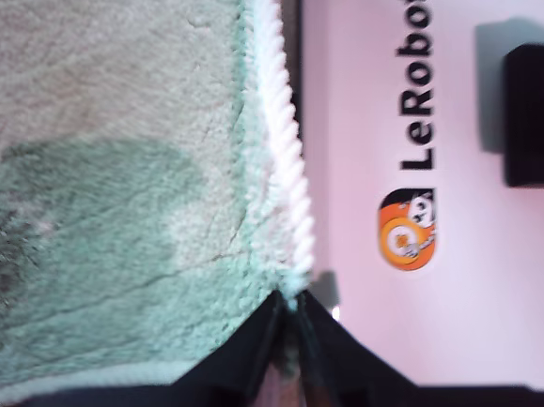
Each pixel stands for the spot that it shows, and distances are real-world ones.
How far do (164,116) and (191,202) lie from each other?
0.036 metres

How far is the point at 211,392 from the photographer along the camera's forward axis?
0.059 metres

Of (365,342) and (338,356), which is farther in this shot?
(365,342)

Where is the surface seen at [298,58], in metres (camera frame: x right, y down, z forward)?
(0.016, -0.086, 0.254)

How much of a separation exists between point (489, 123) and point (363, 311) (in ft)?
0.464

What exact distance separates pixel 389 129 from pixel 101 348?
7.66 inches

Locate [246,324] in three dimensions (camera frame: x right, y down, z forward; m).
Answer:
(-0.006, 0.030, 0.106)

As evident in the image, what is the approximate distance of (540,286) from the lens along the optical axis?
0.851ft

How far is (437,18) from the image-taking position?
26.8cm

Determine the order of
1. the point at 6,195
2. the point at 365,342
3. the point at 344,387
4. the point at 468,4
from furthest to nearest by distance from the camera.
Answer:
1. the point at 468,4
2. the point at 365,342
3. the point at 6,195
4. the point at 344,387

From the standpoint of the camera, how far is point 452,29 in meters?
0.269

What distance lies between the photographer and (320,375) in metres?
0.088

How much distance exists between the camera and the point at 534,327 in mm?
256

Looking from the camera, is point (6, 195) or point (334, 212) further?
point (334, 212)

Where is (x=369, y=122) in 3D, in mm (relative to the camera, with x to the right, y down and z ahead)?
(59, -49, 256)

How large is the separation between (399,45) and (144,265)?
20.4cm

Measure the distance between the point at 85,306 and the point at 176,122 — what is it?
0.246ft

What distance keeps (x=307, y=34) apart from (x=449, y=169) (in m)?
0.119

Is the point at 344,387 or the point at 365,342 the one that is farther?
the point at 365,342

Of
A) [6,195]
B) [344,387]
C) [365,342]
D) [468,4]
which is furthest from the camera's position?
[468,4]

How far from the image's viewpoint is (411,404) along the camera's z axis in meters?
0.054

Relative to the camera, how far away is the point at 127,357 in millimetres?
146

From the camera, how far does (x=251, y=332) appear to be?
102 mm
